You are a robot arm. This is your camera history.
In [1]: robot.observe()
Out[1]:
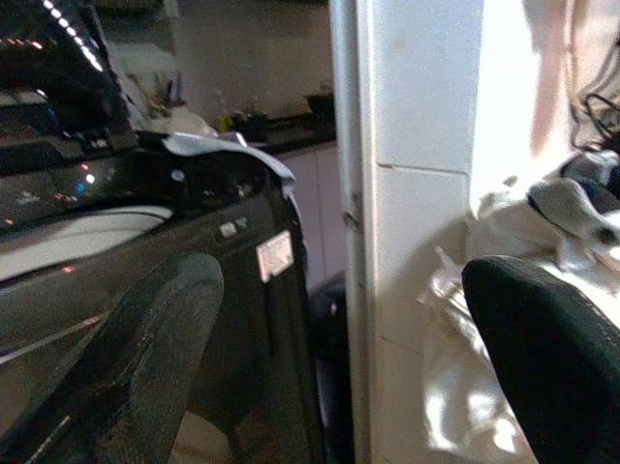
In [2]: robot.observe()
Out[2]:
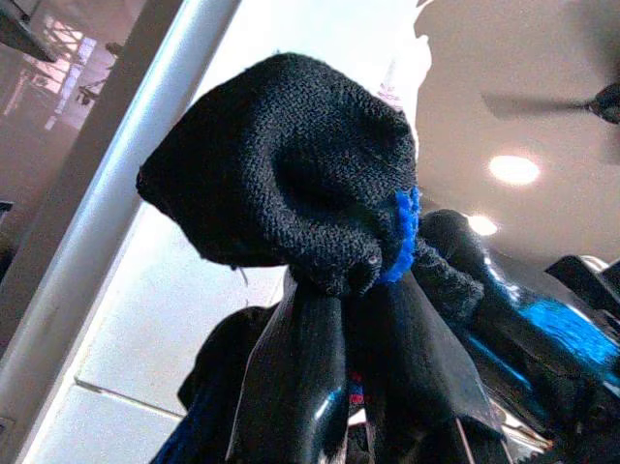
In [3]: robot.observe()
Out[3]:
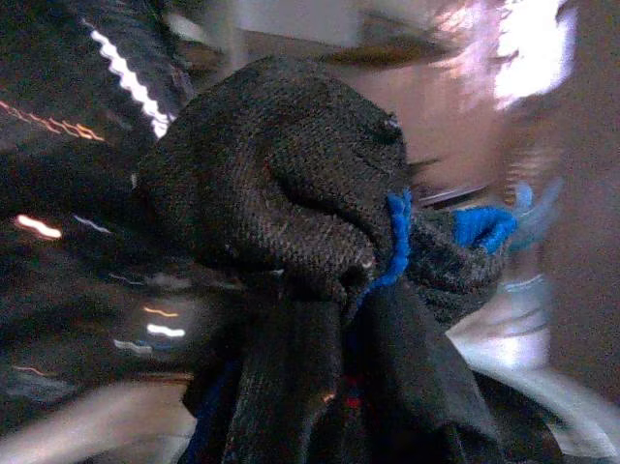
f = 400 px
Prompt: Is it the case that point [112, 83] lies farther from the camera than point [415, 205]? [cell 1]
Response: yes

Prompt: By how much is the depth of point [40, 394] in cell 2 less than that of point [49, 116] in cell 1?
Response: 34.5 cm

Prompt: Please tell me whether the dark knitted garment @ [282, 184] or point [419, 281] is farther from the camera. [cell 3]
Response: point [419, 281]

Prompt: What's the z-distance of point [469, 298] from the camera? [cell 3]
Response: 10.2 cm

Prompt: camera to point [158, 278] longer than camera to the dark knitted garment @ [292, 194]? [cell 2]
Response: yes

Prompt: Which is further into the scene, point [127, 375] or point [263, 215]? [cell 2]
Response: point [127, 375]

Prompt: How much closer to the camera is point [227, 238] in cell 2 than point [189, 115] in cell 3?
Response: 2.1 cm

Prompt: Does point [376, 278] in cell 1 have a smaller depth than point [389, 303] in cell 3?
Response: no

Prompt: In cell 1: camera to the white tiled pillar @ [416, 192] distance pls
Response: 48.6 cm

